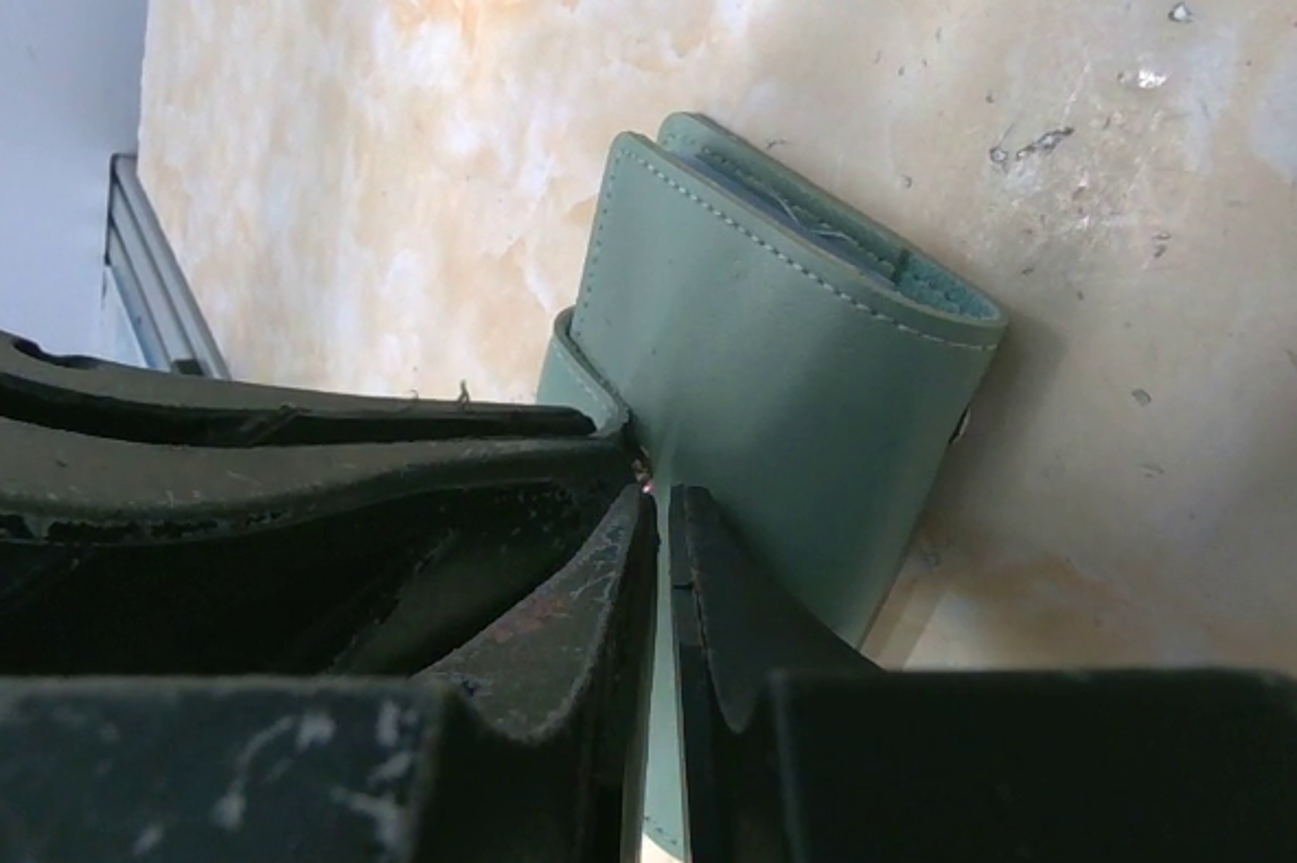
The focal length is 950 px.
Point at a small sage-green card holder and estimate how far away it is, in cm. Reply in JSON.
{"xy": [770, 336], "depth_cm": 13.7}
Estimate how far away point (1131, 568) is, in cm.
11.3
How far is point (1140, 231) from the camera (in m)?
0.110
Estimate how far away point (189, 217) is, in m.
0.452
